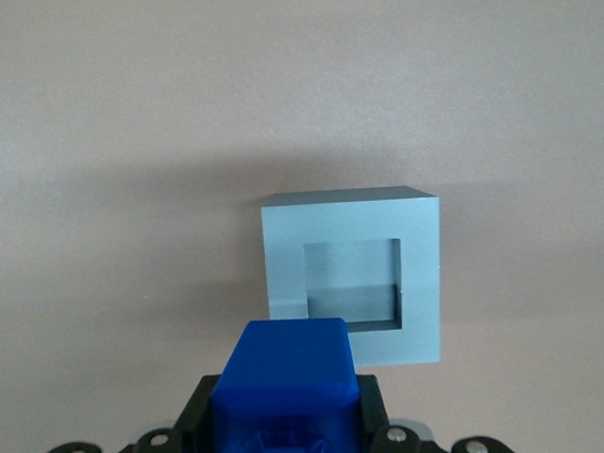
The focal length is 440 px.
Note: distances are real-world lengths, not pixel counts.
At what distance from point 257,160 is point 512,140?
0.563 feet

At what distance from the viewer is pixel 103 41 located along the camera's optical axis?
0.288 meters

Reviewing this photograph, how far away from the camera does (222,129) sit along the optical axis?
29.5cm

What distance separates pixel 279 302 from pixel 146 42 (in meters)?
0.190

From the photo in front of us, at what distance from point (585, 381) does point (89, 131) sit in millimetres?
396

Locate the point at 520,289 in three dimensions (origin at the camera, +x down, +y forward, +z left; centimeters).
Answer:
(4.5, 30.6, -15.6)

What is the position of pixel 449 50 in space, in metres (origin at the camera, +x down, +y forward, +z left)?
(-0.114, 0.283, -0.096)

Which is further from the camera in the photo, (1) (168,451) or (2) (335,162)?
(2) (335,162)

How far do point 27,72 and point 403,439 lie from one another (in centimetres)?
31.6

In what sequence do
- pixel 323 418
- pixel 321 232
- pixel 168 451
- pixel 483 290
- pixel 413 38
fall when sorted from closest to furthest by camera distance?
1. pixel 168 451
2. pixel 323 418
3. pixel 321 232
4. pixel 413 38
5. pixel 483 290

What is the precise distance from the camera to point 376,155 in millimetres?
294

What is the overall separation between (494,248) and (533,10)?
157 millimetres

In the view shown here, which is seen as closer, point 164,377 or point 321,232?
point 321,232

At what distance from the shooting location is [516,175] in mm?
294

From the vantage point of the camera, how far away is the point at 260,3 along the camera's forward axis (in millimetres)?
282

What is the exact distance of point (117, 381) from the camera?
1.067ft

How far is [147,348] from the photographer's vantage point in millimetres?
320

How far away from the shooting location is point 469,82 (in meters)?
0.286

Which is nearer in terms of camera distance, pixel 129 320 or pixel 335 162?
pixel 335 162

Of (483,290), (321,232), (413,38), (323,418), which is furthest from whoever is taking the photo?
(483,290)

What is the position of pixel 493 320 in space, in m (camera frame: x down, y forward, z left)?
(0.068, 0.310, -0.139)

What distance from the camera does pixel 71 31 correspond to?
288 mm

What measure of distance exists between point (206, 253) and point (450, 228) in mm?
170
